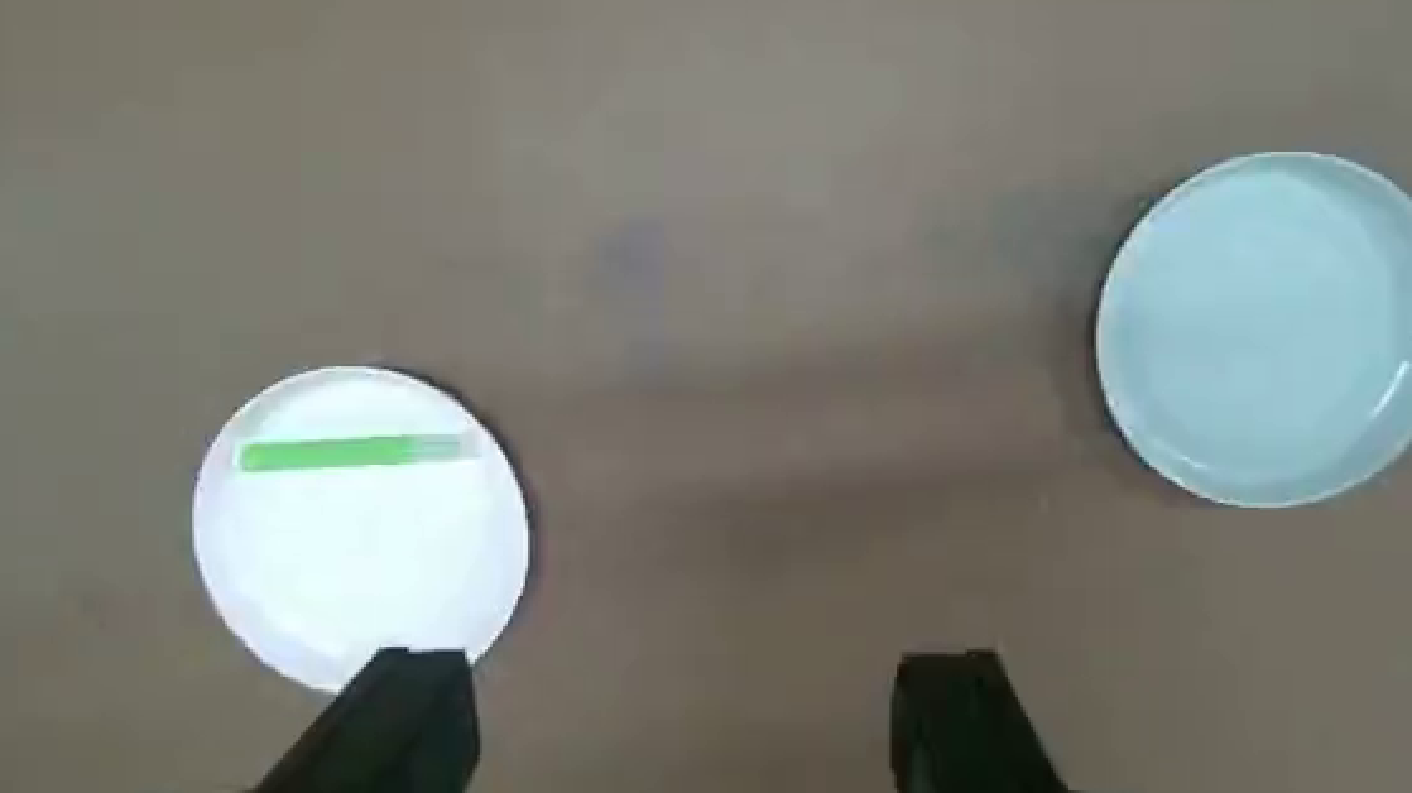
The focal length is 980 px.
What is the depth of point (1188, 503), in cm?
52.6
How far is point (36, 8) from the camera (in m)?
0.514
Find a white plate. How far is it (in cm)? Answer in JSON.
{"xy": [362, 566], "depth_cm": 53.7}
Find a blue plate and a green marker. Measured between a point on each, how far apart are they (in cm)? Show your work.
Blue plate: pixel (1279, 362), depth ≈ 51.1 cm
Green marker: pixel (352, 455), depth ≈ 53.0 cm
Offset across the image ≈ 49.7 cm
Depth offset = 53.0 − 51.1 = 1.9 cm
Total distance = √(offset across the image² + depth offset²) = √(49.7² + 1.9²) = 49.7 cm
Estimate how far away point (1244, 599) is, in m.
0.531
